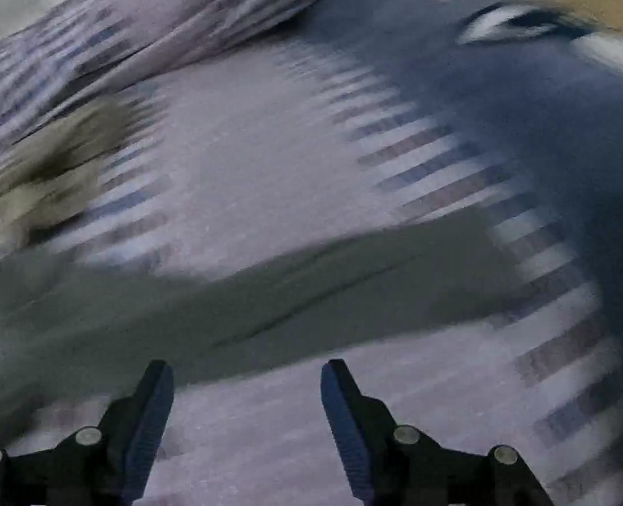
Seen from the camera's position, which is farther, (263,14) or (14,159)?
(263,14)

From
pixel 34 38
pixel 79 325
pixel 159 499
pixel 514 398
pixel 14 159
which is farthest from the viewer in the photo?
pixel 34 38

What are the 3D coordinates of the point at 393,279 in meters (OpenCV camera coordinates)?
(0.065, 0.020, 0.272)

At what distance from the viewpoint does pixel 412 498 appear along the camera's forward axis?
0.056m

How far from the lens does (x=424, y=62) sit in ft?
1.348

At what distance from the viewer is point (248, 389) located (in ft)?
0.714

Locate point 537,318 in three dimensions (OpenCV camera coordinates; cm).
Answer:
(17.9, 4.6, 23.0)

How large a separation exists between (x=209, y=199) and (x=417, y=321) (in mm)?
240

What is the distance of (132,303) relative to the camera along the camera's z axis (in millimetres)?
273

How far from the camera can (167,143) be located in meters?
0.425

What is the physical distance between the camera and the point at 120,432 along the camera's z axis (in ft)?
0.223

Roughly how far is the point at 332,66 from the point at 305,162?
0.302 meters

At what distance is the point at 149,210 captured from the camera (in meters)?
0.349

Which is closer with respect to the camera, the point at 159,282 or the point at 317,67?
the point at 159,282

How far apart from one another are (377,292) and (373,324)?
0.092ft

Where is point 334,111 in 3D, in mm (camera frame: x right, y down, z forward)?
(38, -198, 467)

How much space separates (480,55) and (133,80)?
0.630 m

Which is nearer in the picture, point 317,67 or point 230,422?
point 230,422

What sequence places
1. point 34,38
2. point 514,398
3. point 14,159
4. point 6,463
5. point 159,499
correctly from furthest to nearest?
point 34,38 > point 14,159 > point 514,398 > point 159,499 > point 6,463

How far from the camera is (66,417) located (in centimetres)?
20.4

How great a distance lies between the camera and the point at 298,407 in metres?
0.207

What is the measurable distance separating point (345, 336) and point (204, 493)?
0.460 feet

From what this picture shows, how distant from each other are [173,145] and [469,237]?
1.202ft
